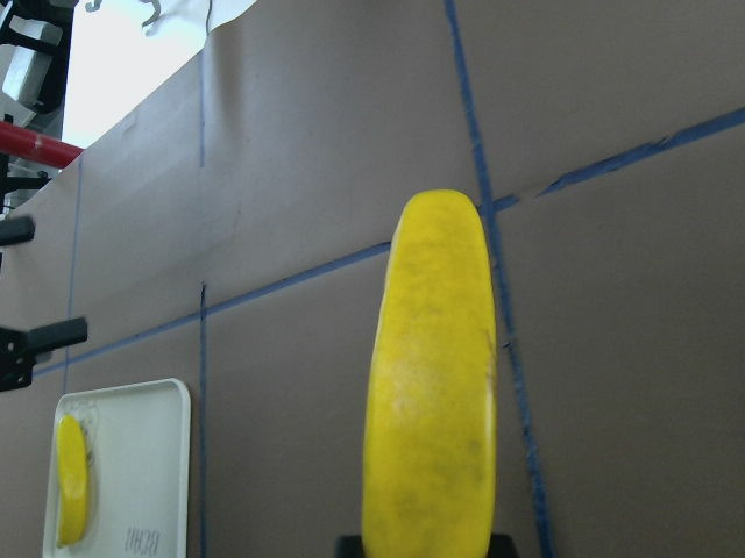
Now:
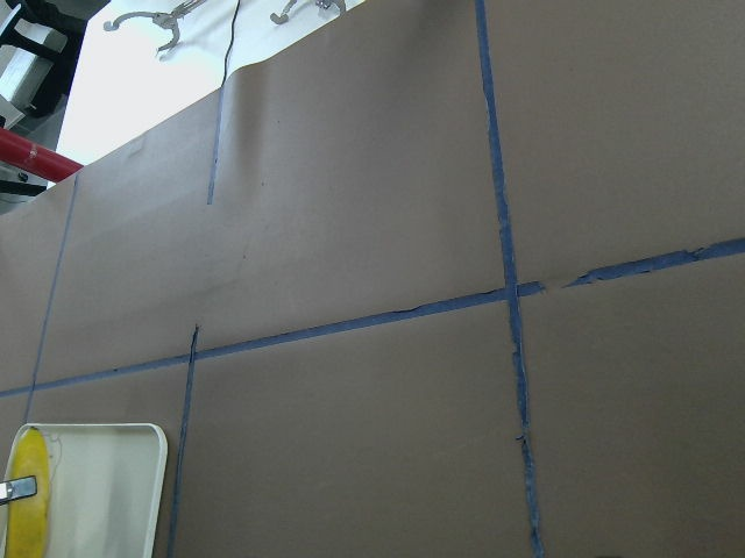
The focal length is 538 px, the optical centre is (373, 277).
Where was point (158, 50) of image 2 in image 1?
[143, 25]
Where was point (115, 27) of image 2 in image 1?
[97, 7]
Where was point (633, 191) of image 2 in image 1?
[597, 90]
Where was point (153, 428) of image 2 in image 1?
[174, 383]
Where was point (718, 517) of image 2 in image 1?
[692, 394]
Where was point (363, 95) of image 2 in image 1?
[334, 36]
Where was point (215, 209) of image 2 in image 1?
[209, 171]
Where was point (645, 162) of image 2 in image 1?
[607, 59]
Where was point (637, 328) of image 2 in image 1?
[607, 225]
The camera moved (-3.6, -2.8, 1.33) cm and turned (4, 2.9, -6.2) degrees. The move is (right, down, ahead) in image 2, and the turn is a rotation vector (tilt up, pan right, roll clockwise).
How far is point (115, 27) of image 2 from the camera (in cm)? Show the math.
Match in image 1: (97, 7)
Lens distortion: small
With the camera's turn undone = (97, 7) rotated by (-4, -2.9, 6.2) degrees = (101, 17)
Shift in x = 101 - 115 = -14 px
Pixels from centre = 101 - 373 = -272 px
Depth = (focal length * move right - pixels from centre * move ahead) / shift = (538 * (-3.6) - (-272) * 1.33) / (-14) = (-1936.8 - (-361.76)) / (-14) = -1575.04 / (-14) = 112.5 cm
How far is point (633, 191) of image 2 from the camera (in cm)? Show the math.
Match in image 1: (597, 90)
Lens distortion: small
With the camera's turn undone = (597, 90) rotated by (-4, -2.9, 6.2) degrees = (578, 157)
Shift in x = 578 - 633 = -55 px
Pixels from centre = 578 - 373 = 205 px
Depth = (focal length * move right - pixels from centre * move ahead) / shift = (538 * (-3.6) - 205 * 1.33) / (-55) = (-1936.8 - 272.65) / (-55) = -2209.45 / (-55) = 40.2 cm
